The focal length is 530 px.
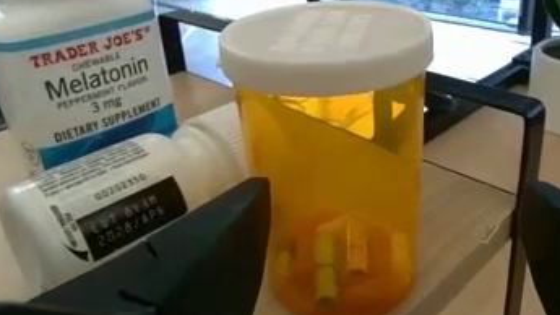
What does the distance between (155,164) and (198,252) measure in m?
0.07

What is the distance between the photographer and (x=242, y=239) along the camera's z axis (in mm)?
86

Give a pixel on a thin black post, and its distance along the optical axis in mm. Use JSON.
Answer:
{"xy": [529, 156], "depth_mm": 149}

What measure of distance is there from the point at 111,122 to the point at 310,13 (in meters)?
0.09

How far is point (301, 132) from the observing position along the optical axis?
0.345 feet

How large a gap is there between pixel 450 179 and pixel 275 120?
0.09 m

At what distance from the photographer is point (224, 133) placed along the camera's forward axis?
0.15 m

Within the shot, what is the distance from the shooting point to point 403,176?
0.374 ft

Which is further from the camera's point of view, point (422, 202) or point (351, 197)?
point (422, 202)

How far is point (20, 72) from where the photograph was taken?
16.4 centimetres

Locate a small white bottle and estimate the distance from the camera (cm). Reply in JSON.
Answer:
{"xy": [119, 208], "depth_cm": 12.8}

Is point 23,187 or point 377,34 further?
point 23,187

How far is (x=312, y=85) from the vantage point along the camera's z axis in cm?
9.9

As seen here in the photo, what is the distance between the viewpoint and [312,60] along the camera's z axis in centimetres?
9.8

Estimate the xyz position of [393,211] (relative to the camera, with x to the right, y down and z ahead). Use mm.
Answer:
(25, 12, 116)

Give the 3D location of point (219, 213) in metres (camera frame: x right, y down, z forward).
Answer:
(-0.009, 0.009, 0.088)

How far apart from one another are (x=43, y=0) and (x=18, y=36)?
0.01 m

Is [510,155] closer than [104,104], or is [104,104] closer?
[104,104]

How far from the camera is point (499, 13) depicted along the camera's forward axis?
3.19 m
